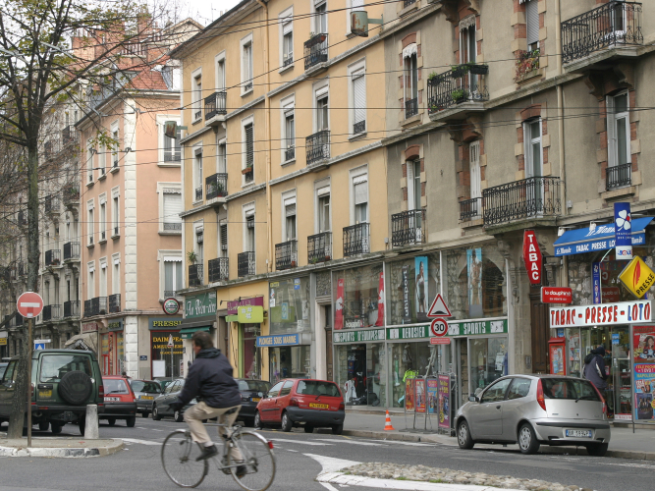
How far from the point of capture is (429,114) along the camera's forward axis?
30365 mm

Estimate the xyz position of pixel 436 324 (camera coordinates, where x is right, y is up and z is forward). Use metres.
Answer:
(2.51, -1.82, 23.71)

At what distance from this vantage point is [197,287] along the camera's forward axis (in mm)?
47770

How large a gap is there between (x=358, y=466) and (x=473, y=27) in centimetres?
1894

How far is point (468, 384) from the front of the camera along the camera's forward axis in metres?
29.8

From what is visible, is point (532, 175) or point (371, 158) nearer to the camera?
point (532, 175)

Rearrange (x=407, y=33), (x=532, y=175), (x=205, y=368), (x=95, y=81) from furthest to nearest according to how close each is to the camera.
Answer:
(x=407, y=33) > (x=532, y=175) > (x=95, y=81) > (x=205, y=368)

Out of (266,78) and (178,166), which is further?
(178,166)

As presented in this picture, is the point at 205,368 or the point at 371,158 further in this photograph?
the point at 371,158

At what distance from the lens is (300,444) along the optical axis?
20.5 m

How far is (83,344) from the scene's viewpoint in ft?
205

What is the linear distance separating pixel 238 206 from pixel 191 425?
108 ft

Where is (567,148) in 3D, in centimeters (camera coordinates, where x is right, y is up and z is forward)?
(596, 240, 2561)

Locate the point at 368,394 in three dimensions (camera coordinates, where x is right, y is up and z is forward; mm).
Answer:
(1392, -5021, 34777)

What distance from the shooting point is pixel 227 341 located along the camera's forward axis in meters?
45.6

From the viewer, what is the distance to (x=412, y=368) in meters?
32.3

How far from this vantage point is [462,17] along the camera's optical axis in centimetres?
2994

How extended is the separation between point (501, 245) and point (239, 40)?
20.8 metres

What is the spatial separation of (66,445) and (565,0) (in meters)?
16.1

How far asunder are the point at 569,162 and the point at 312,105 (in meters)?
14.7

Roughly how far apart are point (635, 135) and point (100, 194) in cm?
4377

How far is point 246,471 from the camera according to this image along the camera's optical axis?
11089 mm

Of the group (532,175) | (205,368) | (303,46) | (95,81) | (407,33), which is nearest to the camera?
(205,368)
